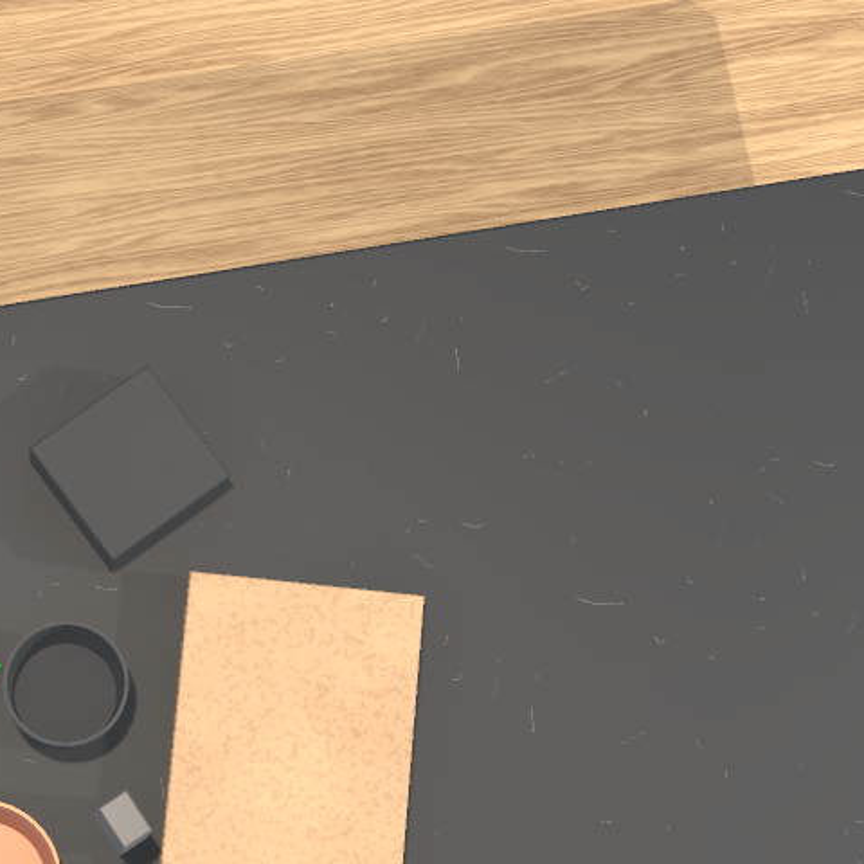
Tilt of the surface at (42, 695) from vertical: 90°
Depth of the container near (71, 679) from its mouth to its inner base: 50 millimetres
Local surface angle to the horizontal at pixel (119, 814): 0°
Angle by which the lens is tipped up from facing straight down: 15°
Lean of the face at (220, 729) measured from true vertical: 90°
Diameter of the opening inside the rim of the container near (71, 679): 53 millimetres
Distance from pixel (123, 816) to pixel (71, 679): 104 millimetres
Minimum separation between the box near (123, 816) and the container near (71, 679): 28 millimetres
